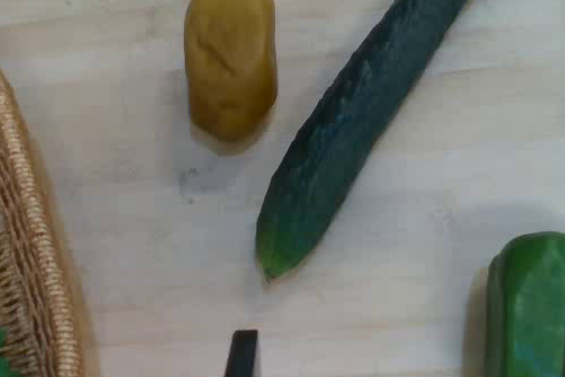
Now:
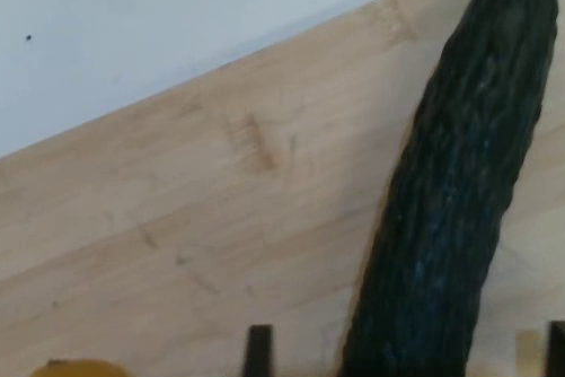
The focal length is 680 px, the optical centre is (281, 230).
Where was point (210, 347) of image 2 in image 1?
[311, 20]
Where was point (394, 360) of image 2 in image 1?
[410, 5]
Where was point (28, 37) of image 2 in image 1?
out of view
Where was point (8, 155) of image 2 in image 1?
out of view
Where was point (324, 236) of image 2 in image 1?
out of view
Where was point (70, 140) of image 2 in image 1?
out of view
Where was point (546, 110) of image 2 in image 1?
out of view
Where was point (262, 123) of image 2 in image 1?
out of view
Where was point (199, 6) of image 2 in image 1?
out of view
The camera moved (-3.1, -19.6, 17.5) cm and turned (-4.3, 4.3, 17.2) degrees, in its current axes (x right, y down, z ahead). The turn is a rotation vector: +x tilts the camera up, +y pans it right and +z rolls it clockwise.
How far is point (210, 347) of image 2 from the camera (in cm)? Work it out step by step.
In image 1: (311, 20)
Lens distortion: small
Without the rotation = (311, 20) rotated by (4.3, -4.3, -17.2) degrees = (188, -29)
Parallax in y = -29 - 347 = -376 px
Pixels from centre = -29 - 230 = -259 px
Depth = (focal length * move down - pixels from centre * move ahead) / parallax = (680 * (-19.6) - (-259) * 17.5) / (-376) = (-13328 - (-4532.5)) / (-376) = -8795.5 / (-376) = 23.4 cm
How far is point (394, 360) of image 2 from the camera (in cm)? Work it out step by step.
In image 1: (410, 5)
Lens distortion: small
Without the rotation = (410, 5) rotated by (4.3, -4.3, -17.2) degrees = (280, -72)
Parallax in y = -72 - 360 = -432 px
Pixels from centre = -72 - 230 = -302 px
Depth = (focal length * move down - pixels from centre * move ahead) / parallax = (680 * (-19.6) - (-302) * 17.5) / (-432) = (-13328 - (-5285)) / (-432) = -8043 / (-432) = 18.6 cm
